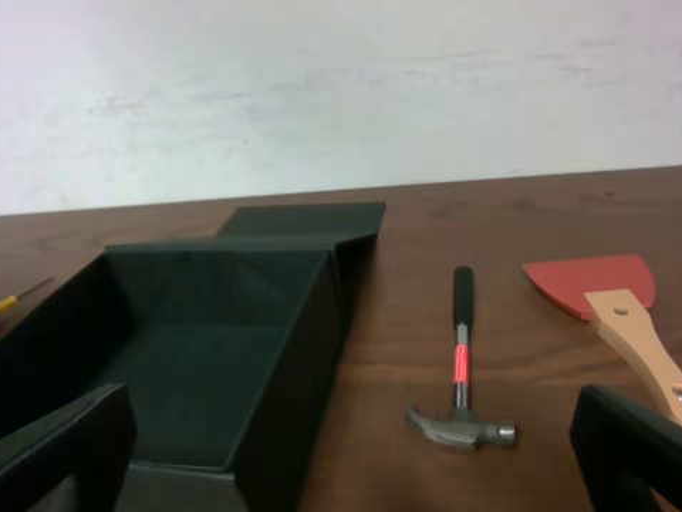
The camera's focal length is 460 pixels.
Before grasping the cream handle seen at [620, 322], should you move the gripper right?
yep

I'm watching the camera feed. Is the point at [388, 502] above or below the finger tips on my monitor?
The point at [388, 502] appears below the finger tips in the picture.

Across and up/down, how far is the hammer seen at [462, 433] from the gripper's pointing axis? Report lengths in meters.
In the gripper frame, pointing the fingers straight at the hammer seen at [462, 433] calls for a shift of 0.065 m right and 0.135 m down.

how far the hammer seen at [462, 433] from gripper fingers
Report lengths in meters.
Straight-line range from the fingertips to the hammer seen at [462, 433]: 0.198 m.

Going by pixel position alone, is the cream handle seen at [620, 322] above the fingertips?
Yep.

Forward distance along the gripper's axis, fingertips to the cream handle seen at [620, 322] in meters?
Along where the gripper points, the separation between its tips and the cream handle seen at [620, 322] is 0.201 m.

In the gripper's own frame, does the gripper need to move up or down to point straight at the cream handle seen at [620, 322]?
For pointing at the cream handle seen at [620, 322], the required vertical shift in the gripper frame is down.

